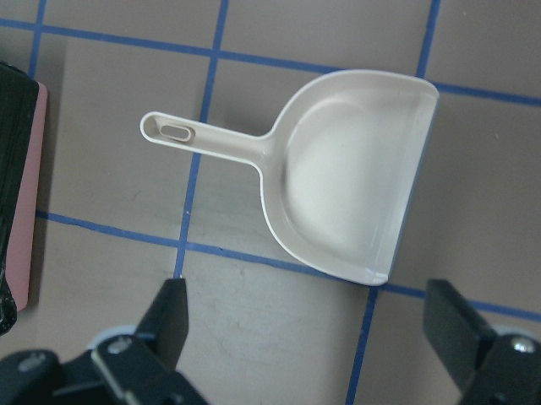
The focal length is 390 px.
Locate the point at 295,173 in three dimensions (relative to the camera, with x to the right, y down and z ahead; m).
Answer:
(0.025, -0.033, 0.464)

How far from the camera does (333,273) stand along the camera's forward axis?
0.451 meters

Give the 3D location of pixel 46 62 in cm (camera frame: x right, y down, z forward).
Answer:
(-29.1, -17.9, 49.8)

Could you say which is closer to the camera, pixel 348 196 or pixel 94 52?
pixel 348 196

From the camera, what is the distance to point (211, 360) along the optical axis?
1.539 ft

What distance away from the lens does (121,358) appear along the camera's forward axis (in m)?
0.093

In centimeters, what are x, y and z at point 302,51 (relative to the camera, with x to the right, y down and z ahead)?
(3.3, -17.9, 46.5)

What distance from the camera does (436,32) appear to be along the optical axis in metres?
0.446

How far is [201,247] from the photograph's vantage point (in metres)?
0.473

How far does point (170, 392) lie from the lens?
8.2cm

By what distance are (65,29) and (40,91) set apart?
0.086 metres

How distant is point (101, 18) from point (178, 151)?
196mm

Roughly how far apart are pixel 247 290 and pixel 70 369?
0.373m

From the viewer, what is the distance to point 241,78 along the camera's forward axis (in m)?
0.473

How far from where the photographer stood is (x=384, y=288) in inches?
17.72

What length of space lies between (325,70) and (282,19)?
8.0 centimetres

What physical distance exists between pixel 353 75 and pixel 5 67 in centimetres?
39.8

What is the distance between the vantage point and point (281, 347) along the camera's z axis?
46.2 centimetres

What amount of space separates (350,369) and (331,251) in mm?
139

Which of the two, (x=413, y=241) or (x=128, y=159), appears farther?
(x=128, y=159)
